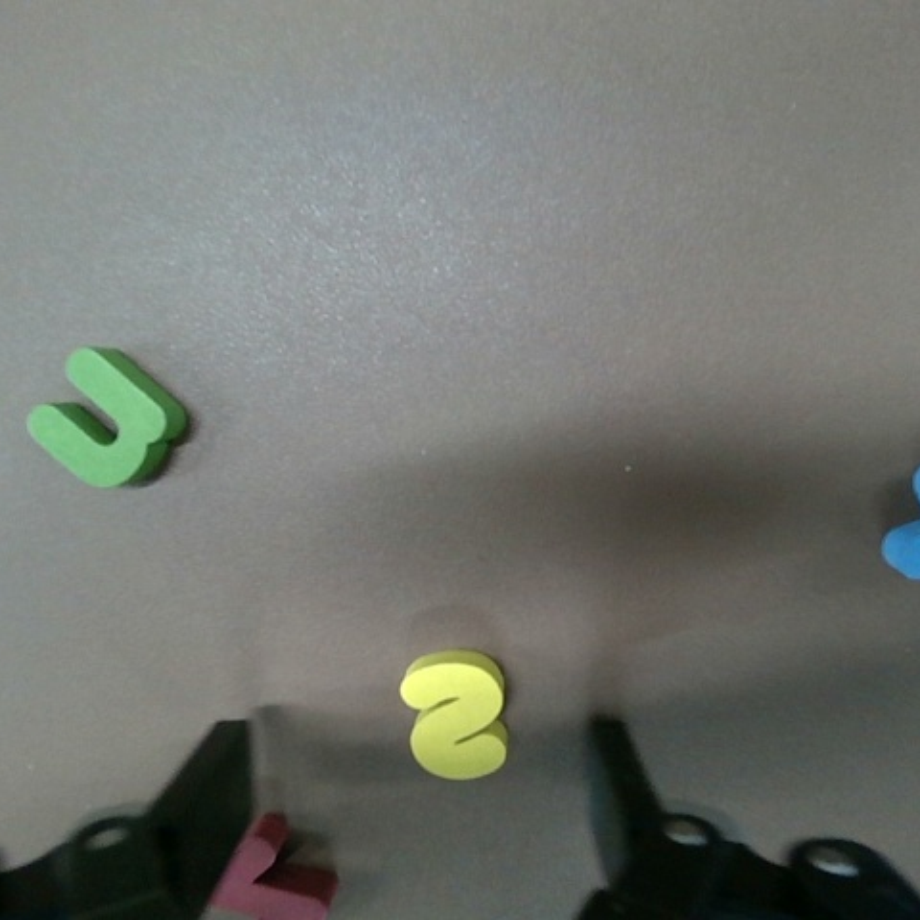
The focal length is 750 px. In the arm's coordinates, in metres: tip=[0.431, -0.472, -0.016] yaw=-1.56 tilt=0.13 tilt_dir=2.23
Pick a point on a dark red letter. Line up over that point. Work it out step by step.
Dark red letter: pixel (278, 873)
Going straight down, the gripper lands at: (419, 749)
Offset right in the image ≈ -0.030 m
Offset up in the image ≈ -0.025 m
Image right, in the arm's axes = (cos(yaw), sin(yaw)) = (cos(-1.56), sin(-1.56)) = (0.011, -1.000)
Image up, in the arm's axes = (-sin(yaw), cos(yaw)) = (1.000, 0.011)
Move = offset right * image right + offset up * image up = -0.030 * (0.011, -1.000) + (-0.025) * (1.000, 0.011) = (-0.025, 0.030) m
Goal = tip + move = (0.431, -0.472) + (-0.025, 0.030) = (0.406, -0.442) m
Distance to move = sqrt((-0.025)^2 + 0.030^2) = 0.039 m
Lined up already (within 0.02 m)? 0.039 >= 0.02, so no
